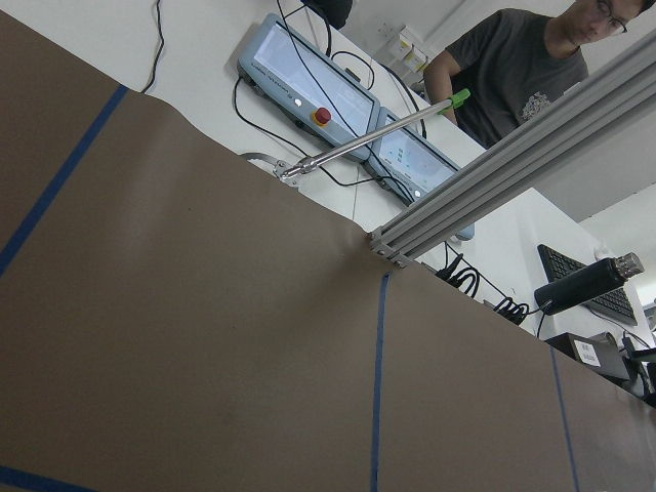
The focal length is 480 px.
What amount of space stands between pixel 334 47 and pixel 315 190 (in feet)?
1.499

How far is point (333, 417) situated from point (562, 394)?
1.641 ft

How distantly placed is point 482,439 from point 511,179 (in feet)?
1.124

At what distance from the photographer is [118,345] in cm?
40.5

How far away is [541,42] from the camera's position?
1.553 m

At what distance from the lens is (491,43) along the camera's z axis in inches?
61.56

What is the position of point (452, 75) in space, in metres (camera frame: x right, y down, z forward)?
(0.423, -0.593, 1.630)

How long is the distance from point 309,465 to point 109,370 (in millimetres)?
207

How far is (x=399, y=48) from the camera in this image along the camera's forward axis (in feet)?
7.945

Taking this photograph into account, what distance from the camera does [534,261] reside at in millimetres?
1227

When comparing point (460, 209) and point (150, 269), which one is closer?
point (150, 269)

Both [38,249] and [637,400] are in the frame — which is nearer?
[38,249]

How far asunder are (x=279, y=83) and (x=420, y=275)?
1.409 ft

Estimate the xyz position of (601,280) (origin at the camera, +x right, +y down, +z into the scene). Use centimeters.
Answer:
(58.7, 6.8, 102.5)

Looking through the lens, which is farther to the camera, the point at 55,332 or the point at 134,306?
the point at 134,306

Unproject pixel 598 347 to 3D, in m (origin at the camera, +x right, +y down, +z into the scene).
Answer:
(0.601, 0.222, 1.062)

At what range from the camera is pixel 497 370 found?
726mm

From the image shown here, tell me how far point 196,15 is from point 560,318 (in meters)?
1.038

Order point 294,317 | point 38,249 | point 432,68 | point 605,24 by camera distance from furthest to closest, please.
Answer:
point 432,68 > point 605,24 > point 294,317 > point 38,249

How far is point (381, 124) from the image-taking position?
3.339ft

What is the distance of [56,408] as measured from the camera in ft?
1.170

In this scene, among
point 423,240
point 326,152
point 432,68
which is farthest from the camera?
point 432,68

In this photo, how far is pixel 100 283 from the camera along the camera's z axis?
42.1cm
